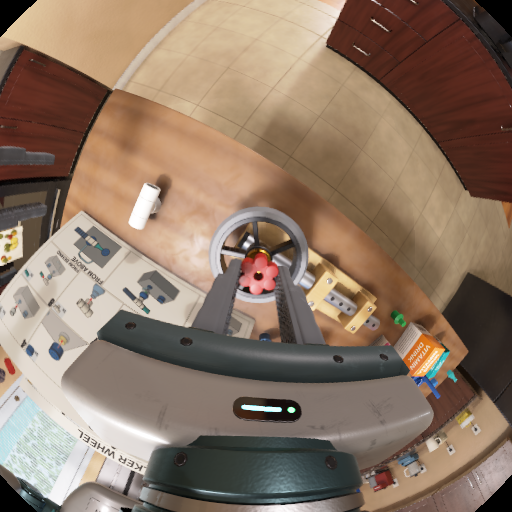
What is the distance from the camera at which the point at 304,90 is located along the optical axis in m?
0.919

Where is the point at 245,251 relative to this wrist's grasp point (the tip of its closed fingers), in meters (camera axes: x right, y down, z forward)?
(-0.015, -0.023, 0.046)

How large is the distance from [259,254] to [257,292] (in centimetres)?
3.7

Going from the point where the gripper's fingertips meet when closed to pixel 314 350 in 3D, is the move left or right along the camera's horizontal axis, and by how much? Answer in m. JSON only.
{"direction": "right", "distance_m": 0.021}

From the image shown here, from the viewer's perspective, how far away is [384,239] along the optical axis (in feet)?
3.868

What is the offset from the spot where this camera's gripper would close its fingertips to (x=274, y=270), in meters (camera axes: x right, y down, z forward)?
(0.015, -0.004, -0.018)

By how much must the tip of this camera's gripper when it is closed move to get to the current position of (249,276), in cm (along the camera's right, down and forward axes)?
(-0.8, 0.2, -1.5)

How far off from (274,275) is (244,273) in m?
0.029

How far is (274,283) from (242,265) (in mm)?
35

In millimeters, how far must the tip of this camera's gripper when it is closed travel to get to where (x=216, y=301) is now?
94

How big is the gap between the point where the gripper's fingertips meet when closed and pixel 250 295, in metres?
0.058

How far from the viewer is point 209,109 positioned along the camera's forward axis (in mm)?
969

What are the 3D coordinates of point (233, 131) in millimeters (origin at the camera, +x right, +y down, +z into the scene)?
(-130, -718, 1014)

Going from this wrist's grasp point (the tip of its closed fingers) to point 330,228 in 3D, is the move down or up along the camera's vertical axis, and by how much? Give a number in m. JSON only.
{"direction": "up", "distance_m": 0.062}

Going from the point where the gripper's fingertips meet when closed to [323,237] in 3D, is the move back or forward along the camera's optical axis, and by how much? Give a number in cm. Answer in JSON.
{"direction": "forward", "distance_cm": 11.1}

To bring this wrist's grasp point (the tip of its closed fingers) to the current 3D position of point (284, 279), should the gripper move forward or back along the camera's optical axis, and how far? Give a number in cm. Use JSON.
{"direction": "back", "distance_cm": 3.7}

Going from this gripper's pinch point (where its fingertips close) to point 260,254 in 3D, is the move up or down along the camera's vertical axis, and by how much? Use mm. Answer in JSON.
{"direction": "up", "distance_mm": 19}

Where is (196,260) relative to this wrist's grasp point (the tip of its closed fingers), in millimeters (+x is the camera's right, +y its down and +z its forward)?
(-103, -10, 126)

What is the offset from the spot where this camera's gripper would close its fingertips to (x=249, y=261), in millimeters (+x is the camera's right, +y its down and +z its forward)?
(-8, -12, -19)

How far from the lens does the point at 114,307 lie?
9.97 inches
